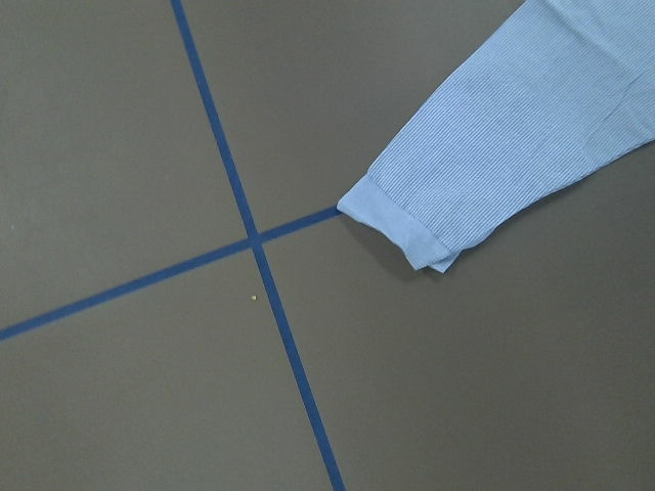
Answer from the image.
Input: Please tell me the depth of the spot at pixel (445, 439) as seen from the camera. Use cm. Return JSON.
Output: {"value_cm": 41.7}
Input: Depth to the spot at pixel (46, 216), please. Use cm. Return JSON.
Output: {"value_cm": 45.9}
Input: How far into the scene is the spot at pixel (159, 119), counting from the camera? Use cm. Return JSON.
Output: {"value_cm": 46.5}
Input: From the camera, how far is the spot at pixel (623, 437)? Use cm. Return JSON.
Output: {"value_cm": 40.9}
Input: Quick one: depth of the spot at pixel (265, 304)? Use cm. Return JSON.
Output: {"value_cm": 43.8}
Input: depth of the spot at pixel (16, 276)
Use cm. Return JSON.
Output: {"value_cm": 45.3}
